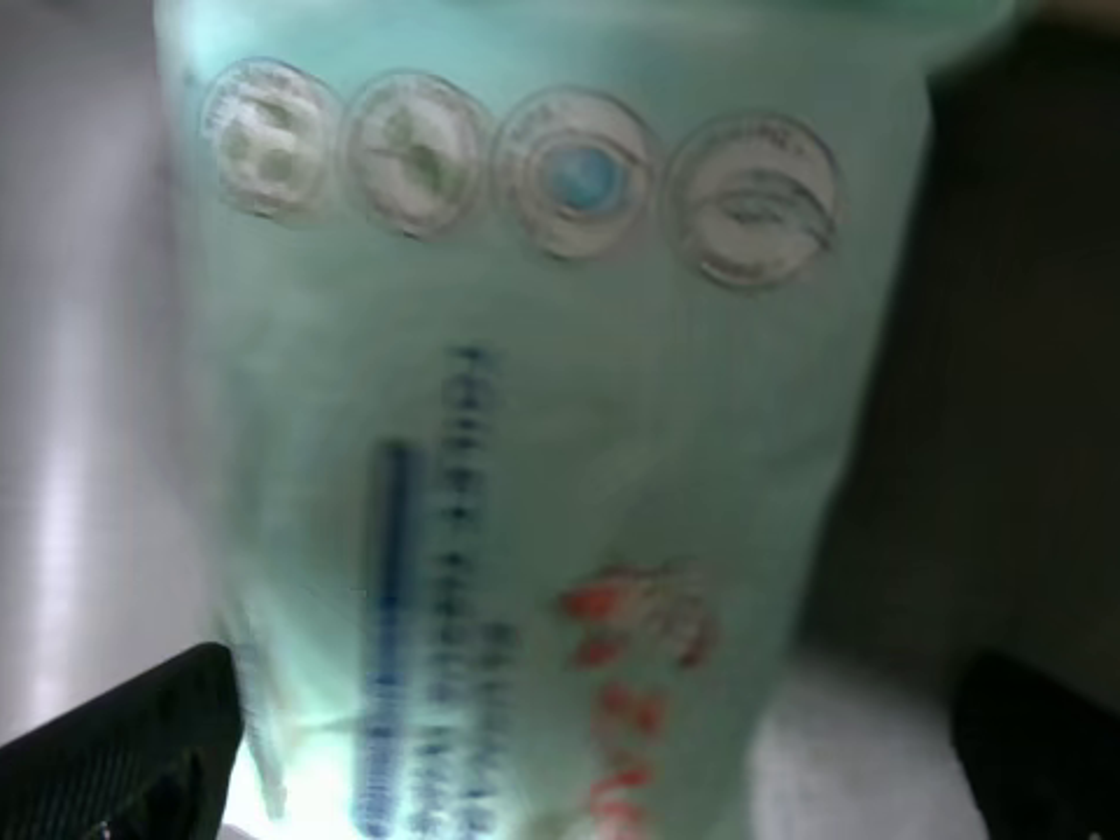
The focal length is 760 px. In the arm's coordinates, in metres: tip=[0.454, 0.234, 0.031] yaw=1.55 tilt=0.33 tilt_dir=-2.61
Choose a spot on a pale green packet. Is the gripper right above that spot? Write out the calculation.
Pale green packet: pixel (505, 388)
Spot straight below the gripper: (587, 688)
Error right in the image ≈ -0.006 m
Error up in the image ≈ 0.040 m
Image right, in the arm's axes = (cos(yaw), sin(yaw)) = (cos(1.55), sin(1.55)) = (0.021, 1.000)
Image up, in the arm's axes = (-sin(yaw), cos(yaw)) = (-1.000, 0.021)
Move = error right × image right + error up × image up = -0.006 × (0.021, 1.000) + 0.040 × (-1.000, 0.021) = (-0.040, -0.005) m
Goal = tip + move = (0.454, 0.234) + (-0.040, -0.005) = (0.414, 0.229) m
Length of the move = √((-0.040)² + (-0.005)²) = 0.040 m
Lined up (within 0.02 m)? 0.040 ≥ 0.02, so no
